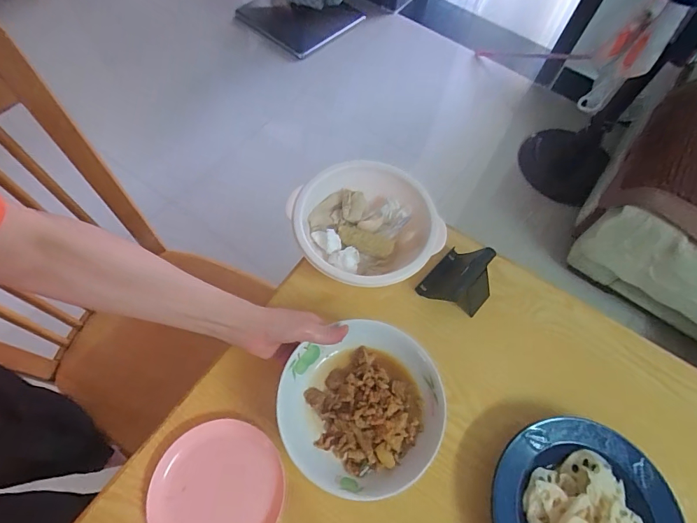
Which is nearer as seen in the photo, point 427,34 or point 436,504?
point 436,504

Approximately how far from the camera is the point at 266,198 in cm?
164.4

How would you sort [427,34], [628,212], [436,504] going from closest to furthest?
[436,504]
[628,212]
[427,34]

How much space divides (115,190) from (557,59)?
1.806m

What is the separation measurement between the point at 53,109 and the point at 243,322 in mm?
513

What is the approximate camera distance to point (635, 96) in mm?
1346

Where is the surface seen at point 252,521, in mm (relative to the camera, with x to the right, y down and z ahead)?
(-110, 298, 453)

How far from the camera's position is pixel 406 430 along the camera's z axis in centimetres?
43.8

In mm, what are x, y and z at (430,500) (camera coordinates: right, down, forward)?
(95, 278, 460)

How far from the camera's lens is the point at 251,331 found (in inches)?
17.08

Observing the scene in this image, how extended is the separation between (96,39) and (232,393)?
125.5 centimetres

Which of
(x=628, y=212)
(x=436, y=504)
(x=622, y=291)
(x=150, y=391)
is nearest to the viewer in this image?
(x=436, y=504)

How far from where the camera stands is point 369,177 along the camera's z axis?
61.9cm

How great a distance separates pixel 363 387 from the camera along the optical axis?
443 millimetres

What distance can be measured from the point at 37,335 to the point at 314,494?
26.19 inches

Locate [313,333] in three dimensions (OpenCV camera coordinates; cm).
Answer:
(-4.0, 8.1, 44.5)

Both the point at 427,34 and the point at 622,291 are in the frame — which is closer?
the point at 622,291

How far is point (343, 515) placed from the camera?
0.456 metres

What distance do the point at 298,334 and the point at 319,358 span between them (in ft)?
0.149

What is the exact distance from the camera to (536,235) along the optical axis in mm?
1699

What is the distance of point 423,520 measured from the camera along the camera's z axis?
17.79 inches

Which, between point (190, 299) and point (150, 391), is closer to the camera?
point (190, 299)

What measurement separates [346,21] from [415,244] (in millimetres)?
1611
